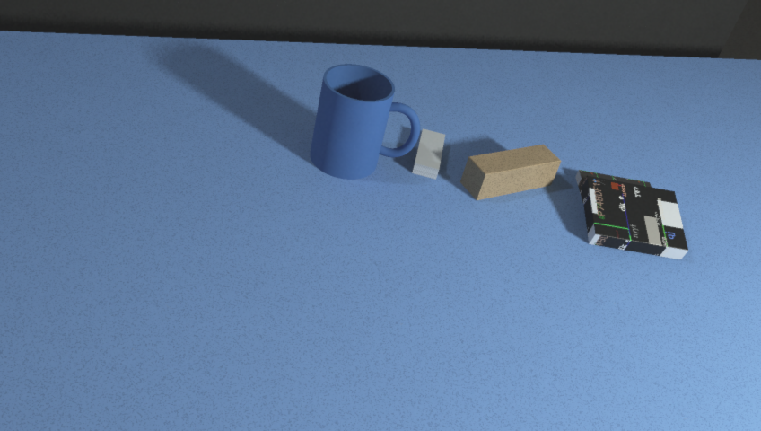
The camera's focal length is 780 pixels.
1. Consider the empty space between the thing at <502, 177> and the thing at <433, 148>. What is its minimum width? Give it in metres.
0.03 m
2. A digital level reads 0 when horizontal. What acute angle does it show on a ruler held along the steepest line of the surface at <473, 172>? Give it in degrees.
90°
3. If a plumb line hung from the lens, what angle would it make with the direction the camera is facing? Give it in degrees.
52°
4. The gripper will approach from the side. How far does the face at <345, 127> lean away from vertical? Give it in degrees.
0°
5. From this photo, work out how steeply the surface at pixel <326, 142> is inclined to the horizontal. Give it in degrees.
90°
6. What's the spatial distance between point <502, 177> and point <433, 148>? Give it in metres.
0.09 m
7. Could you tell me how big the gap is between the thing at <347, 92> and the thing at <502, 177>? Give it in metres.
0.06 m
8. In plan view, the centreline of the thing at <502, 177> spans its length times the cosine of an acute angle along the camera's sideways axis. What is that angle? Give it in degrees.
29°
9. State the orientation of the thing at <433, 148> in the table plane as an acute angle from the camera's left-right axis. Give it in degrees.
81°
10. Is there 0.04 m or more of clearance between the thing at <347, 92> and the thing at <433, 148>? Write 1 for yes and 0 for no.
0
